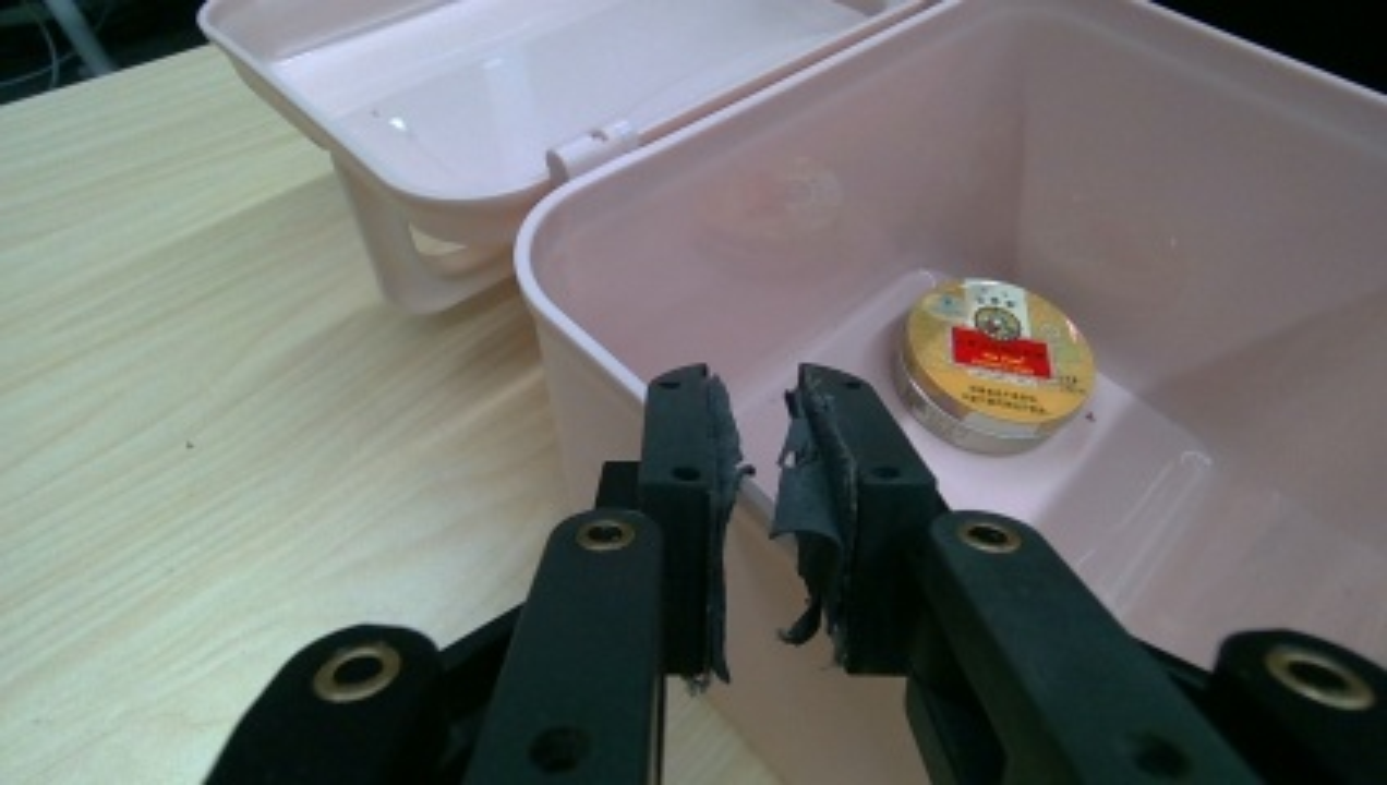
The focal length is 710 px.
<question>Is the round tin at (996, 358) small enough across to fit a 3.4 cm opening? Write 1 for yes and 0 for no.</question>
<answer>0</answer>
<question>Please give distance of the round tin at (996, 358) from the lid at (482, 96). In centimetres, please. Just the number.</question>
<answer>20.3</answer>
